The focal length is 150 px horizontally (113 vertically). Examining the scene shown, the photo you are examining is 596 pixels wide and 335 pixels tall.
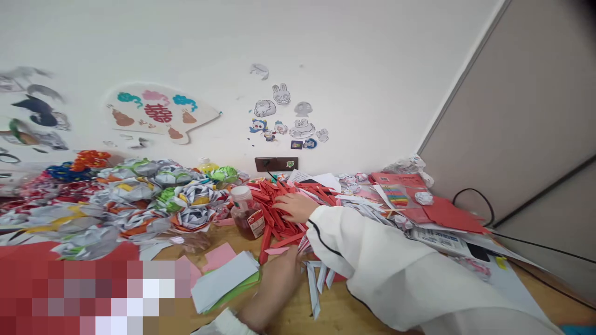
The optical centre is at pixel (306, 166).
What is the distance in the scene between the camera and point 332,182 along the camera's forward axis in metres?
0.582

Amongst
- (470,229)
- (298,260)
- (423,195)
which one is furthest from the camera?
(423,195)

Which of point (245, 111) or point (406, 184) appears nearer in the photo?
point (245, 111)

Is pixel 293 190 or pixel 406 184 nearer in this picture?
pixel 293 190

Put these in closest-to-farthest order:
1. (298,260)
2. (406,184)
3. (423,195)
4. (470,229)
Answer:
(298,260) < (470,229) < (423,195) < (406,184)

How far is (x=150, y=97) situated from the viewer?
0.414 meters

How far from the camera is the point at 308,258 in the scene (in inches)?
13.74

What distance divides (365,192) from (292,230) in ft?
1.094

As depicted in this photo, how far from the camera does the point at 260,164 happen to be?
597mm

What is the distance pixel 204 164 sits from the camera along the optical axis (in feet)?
1.643

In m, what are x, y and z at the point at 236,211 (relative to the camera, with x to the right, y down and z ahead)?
(-0.160, 0.136, 0.340)

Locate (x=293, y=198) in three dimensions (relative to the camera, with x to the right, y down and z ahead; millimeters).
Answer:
(-36, 110, 391)

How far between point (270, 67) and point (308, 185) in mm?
488

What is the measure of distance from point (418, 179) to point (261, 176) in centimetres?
67.1

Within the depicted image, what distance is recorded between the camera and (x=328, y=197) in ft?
1.578

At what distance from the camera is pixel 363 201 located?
1.580ft

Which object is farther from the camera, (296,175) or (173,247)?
(296,175)

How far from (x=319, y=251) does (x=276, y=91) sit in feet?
1.858

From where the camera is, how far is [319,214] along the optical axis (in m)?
0.329

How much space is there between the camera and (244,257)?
33.6 cm

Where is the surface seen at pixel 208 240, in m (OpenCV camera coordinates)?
(-0.256, 0.257, 0.387)

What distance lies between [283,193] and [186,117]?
439 mm

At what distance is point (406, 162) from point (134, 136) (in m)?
1.022
